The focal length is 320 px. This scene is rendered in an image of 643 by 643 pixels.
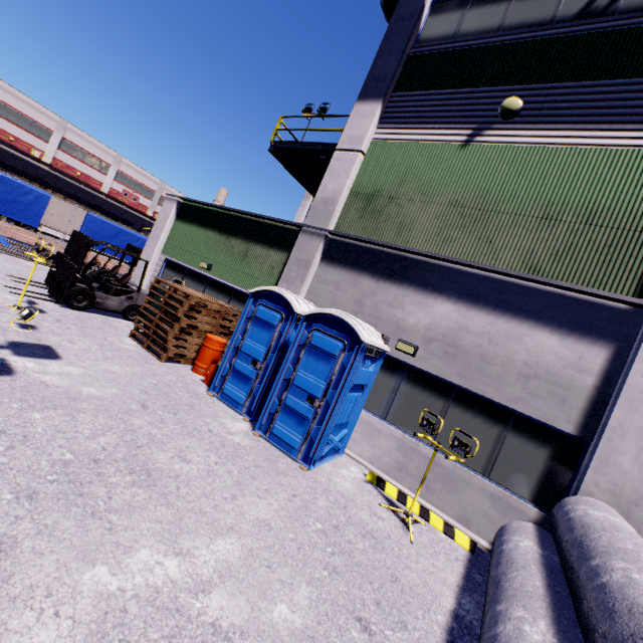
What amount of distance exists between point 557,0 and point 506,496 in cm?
1126

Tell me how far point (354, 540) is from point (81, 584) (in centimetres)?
325

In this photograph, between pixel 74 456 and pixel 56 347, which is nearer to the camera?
pixel 74 456

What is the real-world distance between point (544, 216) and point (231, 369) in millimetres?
7580

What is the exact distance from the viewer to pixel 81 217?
95.1ft

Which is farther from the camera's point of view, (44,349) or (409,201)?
(409,201)

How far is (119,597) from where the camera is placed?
257cm

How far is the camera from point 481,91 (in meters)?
7.98

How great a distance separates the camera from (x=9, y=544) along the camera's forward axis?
8.60ft

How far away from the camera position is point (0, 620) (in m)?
2.14

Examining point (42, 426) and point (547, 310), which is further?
point (547, 310)

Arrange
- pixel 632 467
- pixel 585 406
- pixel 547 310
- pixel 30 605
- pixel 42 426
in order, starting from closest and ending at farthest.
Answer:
pixel 30 605
pixel 42 426
pixel 632 467
pixel 585 406
pixel 547 310

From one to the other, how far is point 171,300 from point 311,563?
24.0 ft

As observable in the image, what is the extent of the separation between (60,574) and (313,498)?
335cm

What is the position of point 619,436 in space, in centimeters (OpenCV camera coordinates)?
(490, 189, 529)

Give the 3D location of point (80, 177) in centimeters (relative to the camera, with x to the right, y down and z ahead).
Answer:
(-3826, -2293, 5112)

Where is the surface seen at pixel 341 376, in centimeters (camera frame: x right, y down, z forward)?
(37, 103, 607)

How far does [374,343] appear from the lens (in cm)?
630

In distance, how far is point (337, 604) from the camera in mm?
3371

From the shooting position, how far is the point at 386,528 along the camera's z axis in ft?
17.0

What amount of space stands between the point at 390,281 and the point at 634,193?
15.9ft

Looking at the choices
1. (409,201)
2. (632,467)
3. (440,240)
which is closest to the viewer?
(632,467)

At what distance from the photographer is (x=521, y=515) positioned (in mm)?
5863
